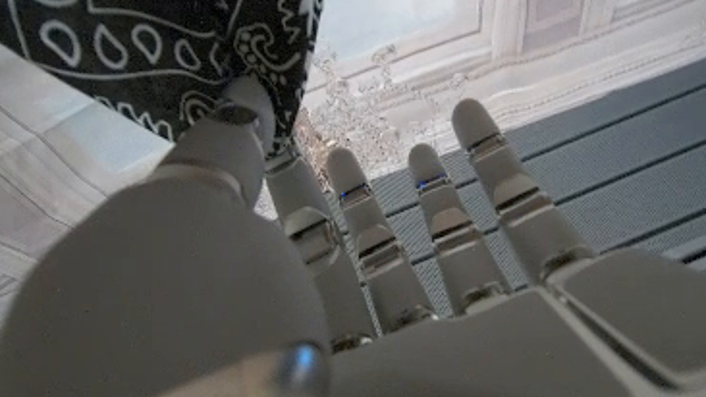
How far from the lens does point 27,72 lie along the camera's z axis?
1.069 feet

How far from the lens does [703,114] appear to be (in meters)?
0.89

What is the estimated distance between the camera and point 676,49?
0.45 meters

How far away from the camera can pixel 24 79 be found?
1.081 ft

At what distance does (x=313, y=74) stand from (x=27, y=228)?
31.2 cm

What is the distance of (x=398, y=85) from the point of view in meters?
0.42

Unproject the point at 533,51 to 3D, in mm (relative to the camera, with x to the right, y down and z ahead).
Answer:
(175, -131, 419)

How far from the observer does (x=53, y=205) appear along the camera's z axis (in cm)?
40.9

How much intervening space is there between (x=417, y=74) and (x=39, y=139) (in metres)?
0.33

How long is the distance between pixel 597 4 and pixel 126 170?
451 mm

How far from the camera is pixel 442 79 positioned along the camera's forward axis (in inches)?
16.80

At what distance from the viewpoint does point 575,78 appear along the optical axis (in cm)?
45.4

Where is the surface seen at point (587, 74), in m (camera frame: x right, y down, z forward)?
(0.246, -0.119, 0.452)

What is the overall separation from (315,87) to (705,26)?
15.56 inches

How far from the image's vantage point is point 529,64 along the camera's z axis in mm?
430

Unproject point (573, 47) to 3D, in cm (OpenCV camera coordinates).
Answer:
(21.7, -13.6, 42.4)
